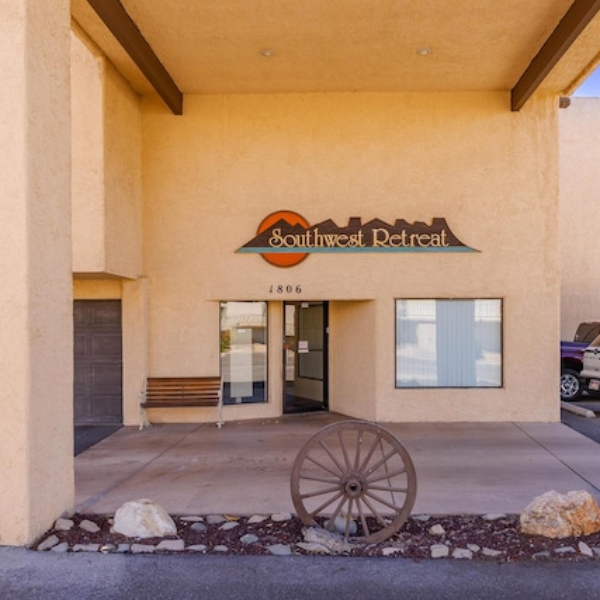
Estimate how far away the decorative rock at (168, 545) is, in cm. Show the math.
Edges: (156, 546), (185, 544)
Actual span ≈ 23.3 cm
Span in pixels = sqrt((185 - 156)^2 + (546 - 544)^2) = 29 px
Focal length ≈ 580 px
Distance from the camera = focal length * actual span / span in pixels = 580 * 23.3 / 29 = 466.0 cm
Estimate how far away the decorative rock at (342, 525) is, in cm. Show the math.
Edges: (325, 522), (357, 532)
Actual span ≈ 29.5 cm
Span in pixels = sqrt((357 - 325)^2 + (532 - 522)^2) = 34 px
Distance from the camera = focal length * actual span / span in pixels = 580 * 29.5 / 34 = 503.2 cm
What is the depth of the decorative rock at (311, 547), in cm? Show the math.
Edges: (297, 546), (328, 549)
Actual span ≈ 25.1 cm
Span in pixels = sqrt((328 - 297)^2 + (549 - 546)^2) = 31 px
Distance from the camera = focal length * actual span / span in pixels = 580 * 25.1 / 31 = 469.6 cm
